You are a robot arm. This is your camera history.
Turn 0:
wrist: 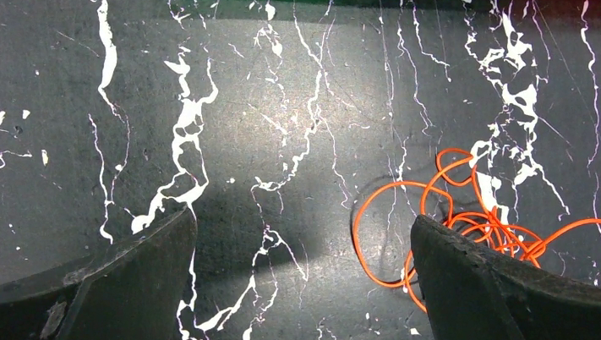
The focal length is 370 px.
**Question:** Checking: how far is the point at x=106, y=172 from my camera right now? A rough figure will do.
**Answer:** 20 cm

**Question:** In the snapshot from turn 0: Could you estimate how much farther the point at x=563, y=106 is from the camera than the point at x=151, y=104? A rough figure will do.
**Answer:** 5 cm

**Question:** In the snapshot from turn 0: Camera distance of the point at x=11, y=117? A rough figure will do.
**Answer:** 19 cm

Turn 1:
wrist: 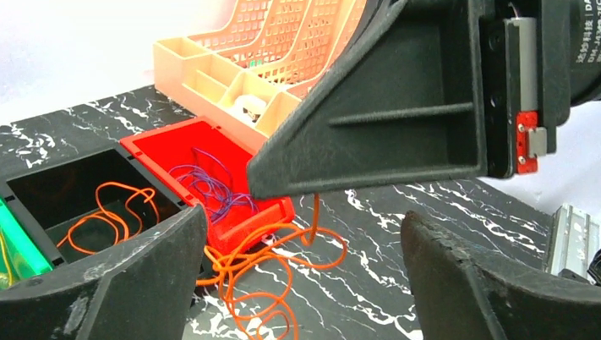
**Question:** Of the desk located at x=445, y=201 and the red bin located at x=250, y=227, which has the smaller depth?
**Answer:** the red bin

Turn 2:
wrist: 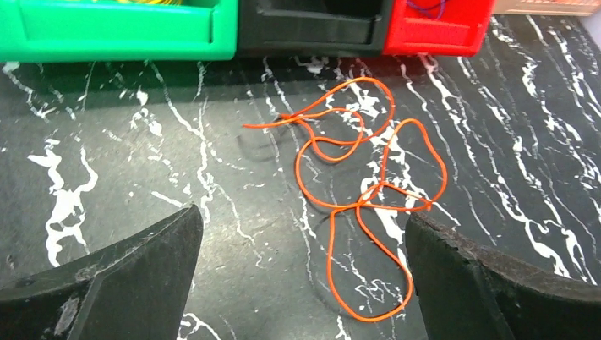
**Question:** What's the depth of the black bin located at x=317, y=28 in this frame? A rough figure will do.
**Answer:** 25 cm

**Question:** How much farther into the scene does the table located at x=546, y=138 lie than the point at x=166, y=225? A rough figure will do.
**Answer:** 27 cm

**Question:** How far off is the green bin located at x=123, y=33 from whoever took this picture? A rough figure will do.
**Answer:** 19 cm

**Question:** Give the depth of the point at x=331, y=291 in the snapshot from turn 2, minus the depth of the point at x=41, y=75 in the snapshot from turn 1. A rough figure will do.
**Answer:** -33 cm

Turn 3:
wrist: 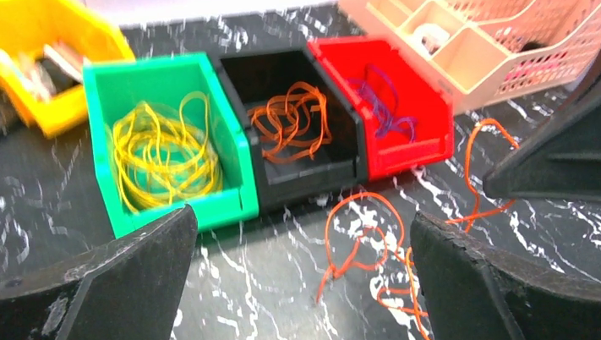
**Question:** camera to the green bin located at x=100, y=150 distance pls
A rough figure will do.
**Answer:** 29 cm

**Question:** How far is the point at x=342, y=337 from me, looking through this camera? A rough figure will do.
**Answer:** 30 cm

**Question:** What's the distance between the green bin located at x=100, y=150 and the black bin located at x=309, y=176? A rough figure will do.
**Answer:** 18 cm

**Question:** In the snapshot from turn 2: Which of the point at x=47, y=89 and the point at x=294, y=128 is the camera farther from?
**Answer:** the point at x=294, y=128

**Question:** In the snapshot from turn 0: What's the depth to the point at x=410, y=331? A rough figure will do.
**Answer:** 23 cm

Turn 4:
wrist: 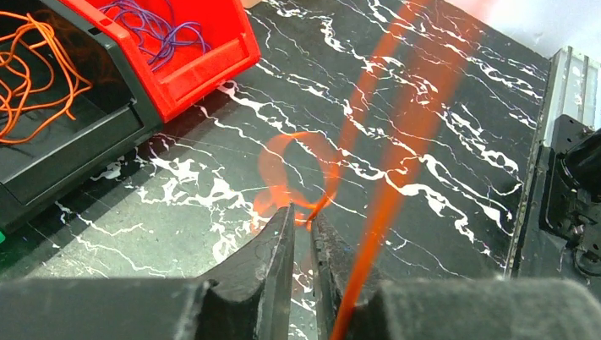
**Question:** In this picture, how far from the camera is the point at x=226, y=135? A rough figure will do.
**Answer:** 32 cm

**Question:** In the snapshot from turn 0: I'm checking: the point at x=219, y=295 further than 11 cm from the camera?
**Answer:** yes

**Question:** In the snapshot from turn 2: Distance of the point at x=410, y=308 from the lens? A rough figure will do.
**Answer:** 24 cm

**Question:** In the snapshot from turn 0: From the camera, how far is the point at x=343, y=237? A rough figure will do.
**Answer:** 22 cm

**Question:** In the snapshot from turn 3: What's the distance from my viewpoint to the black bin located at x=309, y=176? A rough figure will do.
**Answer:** 35 cm

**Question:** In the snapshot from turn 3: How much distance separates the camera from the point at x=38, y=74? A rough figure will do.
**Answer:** 42 cm

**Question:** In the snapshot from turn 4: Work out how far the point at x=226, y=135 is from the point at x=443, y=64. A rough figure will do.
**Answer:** 31 cm

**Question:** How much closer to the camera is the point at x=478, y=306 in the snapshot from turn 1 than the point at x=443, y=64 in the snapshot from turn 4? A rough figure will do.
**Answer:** 39 cm

